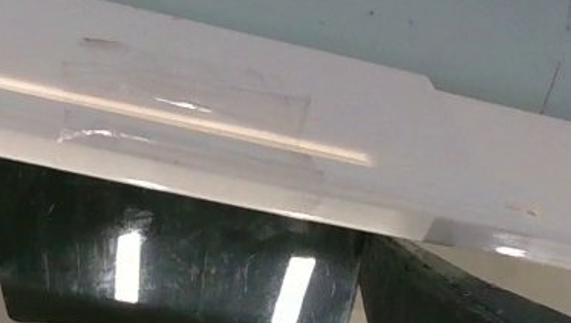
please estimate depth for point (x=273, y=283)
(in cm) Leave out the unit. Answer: 15.6
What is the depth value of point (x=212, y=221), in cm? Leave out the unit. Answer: 14.4
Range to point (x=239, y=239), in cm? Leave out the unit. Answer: 14.8
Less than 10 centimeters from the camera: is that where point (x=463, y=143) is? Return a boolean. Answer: false
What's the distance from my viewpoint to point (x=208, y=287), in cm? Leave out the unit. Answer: 15.5
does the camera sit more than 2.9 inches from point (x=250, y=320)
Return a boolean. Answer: true
